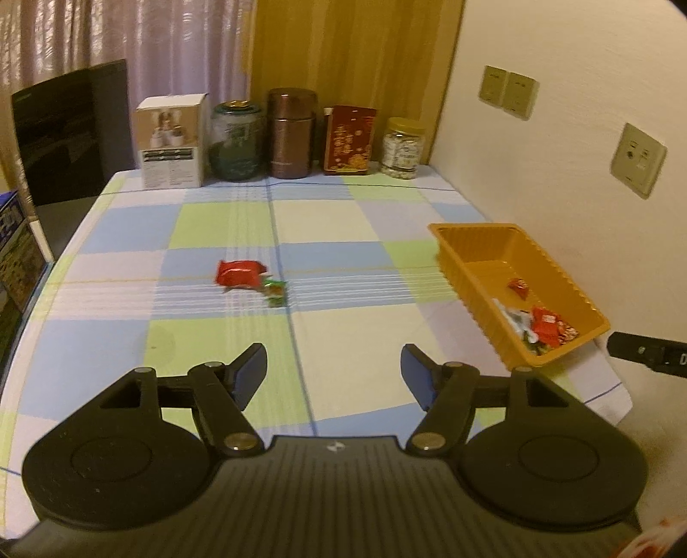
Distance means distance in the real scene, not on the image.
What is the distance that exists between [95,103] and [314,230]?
673 mm

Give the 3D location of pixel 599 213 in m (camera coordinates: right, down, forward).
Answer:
(0.428, -0.093, 0.380)

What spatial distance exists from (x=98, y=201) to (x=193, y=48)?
103.3 cm

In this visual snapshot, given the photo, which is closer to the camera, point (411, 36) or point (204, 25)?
point (411, 36)

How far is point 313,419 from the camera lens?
289 millimetres

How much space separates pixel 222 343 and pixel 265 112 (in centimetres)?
50.6

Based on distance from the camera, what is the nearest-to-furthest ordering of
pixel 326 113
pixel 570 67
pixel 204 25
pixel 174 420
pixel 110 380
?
pixel 174 420 < pixel 110 380 < pixel 570 67 < pixel 326 113 < pixel 204 25

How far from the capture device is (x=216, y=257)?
45.9 centimetres

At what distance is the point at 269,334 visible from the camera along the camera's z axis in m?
0.364

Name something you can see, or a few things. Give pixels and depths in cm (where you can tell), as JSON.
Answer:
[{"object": "brown canister", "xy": [291, 133], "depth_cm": 62.7}, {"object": "small green-wrapped candy", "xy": [275, 292], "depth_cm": 40.2}, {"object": "yellow lid", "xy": [406, 126], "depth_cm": 68.8}, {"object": "table", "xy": [357, 223], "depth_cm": 57.5}, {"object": "white box", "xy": [172, 142], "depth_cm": 53.6}, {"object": "dark glass jar", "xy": [236, 142]}]

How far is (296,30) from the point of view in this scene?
0.555 m

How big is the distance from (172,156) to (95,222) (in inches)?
7.90

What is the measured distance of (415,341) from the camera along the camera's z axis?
0.377 meters

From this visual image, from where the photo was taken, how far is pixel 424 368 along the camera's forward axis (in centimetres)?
11.1

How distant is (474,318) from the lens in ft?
1.366

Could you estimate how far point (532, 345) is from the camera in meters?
0.345

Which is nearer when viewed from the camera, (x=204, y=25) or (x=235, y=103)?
(x=235, y=103)

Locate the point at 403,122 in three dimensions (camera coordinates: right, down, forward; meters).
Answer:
(0.168, -0.360, 0.705)
